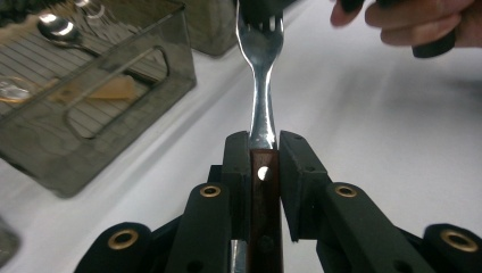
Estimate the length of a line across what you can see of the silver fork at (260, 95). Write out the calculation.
Real size ≈ 5.5 cm
Edges: (260, 24), (260, 148)
Size in the image = 148 - 24 = 124 px
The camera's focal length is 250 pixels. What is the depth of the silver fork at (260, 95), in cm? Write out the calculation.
Depth = focal length · real size / size in the image = 250 · 5.5 / 124 = 11.1 cm
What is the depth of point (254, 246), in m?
0.083
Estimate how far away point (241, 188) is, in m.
0.077
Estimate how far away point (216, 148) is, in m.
0.199
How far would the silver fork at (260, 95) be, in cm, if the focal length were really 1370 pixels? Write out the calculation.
Depth = focal length · real size / size in the image = 1370 · 5.5 / 124 = 60.8 cm
